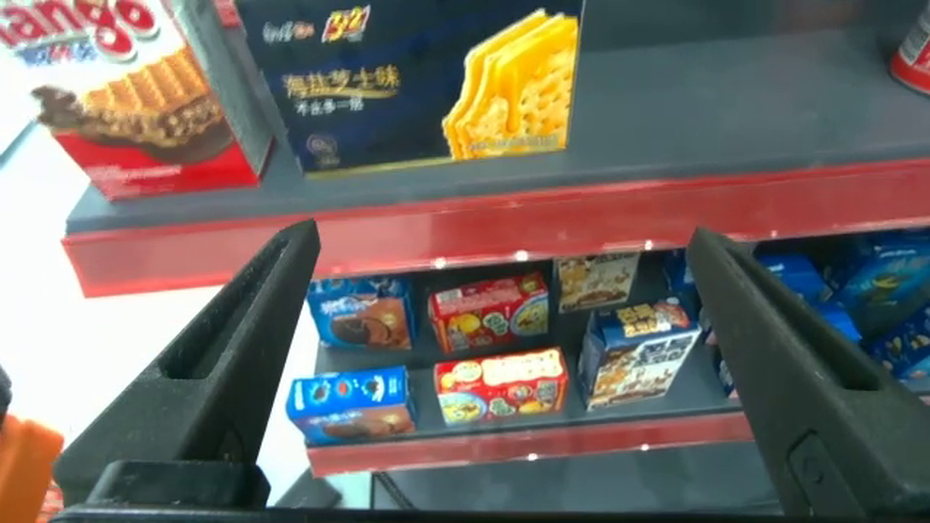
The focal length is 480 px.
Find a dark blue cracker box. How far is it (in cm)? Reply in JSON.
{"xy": [423, 80], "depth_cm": 23.3}
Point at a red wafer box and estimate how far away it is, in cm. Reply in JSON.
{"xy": [138, 95], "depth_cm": 22.2}
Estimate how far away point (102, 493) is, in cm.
6.1
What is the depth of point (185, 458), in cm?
6.8
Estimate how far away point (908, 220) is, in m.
0.267
